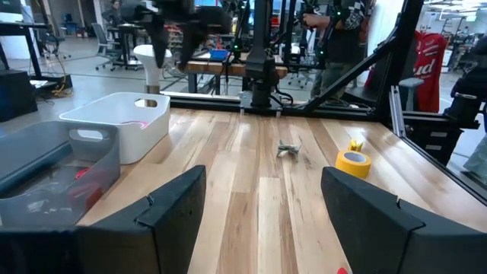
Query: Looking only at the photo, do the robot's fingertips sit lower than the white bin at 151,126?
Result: Yes.
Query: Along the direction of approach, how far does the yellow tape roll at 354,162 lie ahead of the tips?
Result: I'd say 0.308 m.
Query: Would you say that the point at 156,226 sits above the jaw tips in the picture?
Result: No.
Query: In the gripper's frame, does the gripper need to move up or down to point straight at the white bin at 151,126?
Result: To aim directly at the white bin at 151,126, the end effector must shift, in its own frame, down.
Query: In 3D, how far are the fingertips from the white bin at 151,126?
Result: About 0.430 m from the white bin at 151,126.
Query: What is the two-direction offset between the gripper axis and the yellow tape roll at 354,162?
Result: The gripper should go 0.186 m to the right and 0.135 m down.
